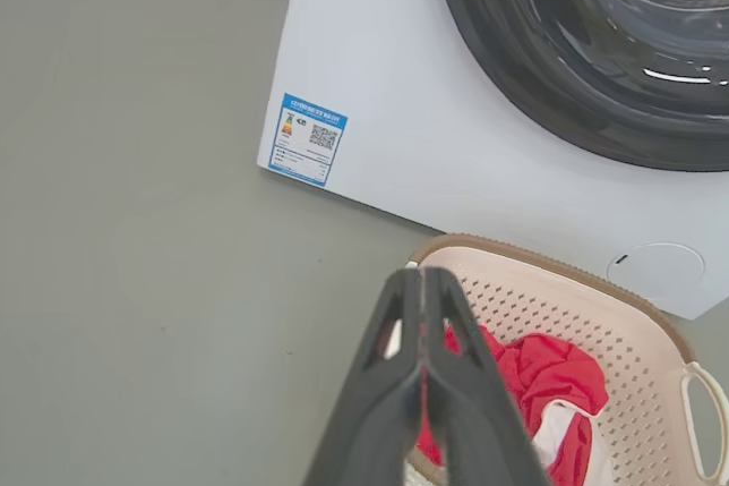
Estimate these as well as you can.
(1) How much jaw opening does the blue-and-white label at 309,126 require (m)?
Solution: 0.068 m
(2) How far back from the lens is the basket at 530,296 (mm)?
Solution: 565 mm
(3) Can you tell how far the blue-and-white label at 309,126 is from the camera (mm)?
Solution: 594 mm
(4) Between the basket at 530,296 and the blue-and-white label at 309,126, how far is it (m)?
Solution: 0.295 m
